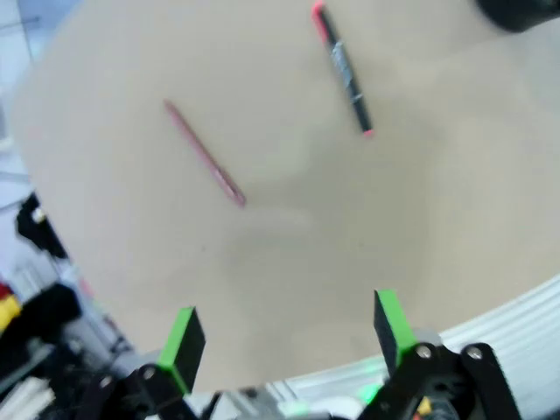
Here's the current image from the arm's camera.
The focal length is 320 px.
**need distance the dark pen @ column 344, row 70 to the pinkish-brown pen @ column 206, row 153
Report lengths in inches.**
That's roughly 6.4 inches.

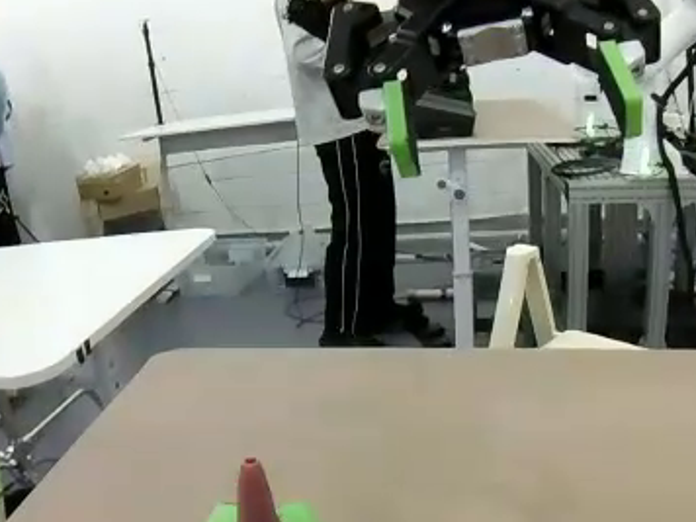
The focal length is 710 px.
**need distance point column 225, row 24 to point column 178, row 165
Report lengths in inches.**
That's roughly 34.4 inches.

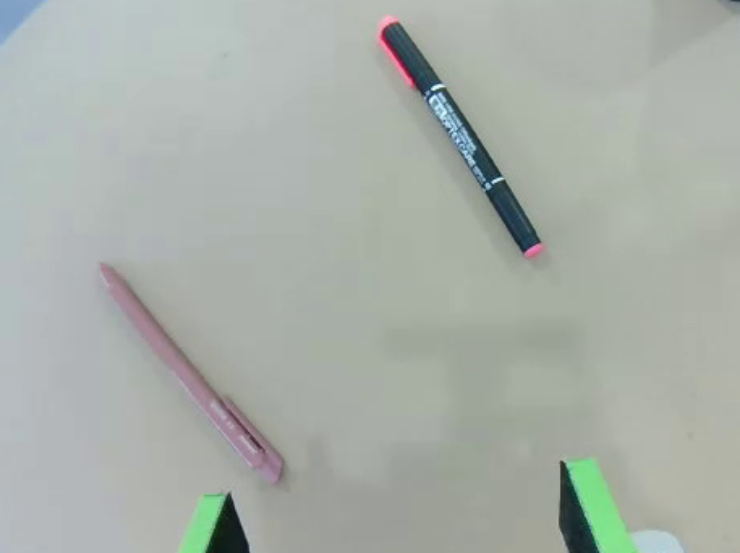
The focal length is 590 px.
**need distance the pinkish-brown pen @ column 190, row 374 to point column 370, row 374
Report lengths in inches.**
That's roughly 3.3 inches.

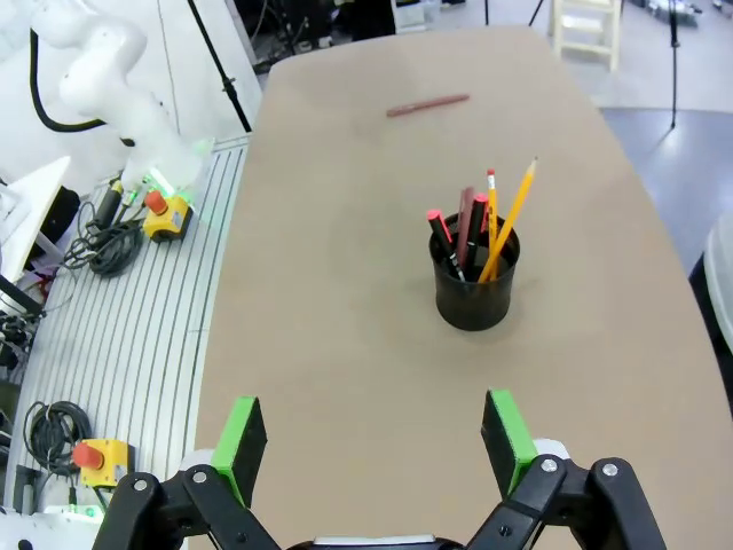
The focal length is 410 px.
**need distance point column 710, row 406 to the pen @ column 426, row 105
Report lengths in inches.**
That's roughly 23.6 inches.

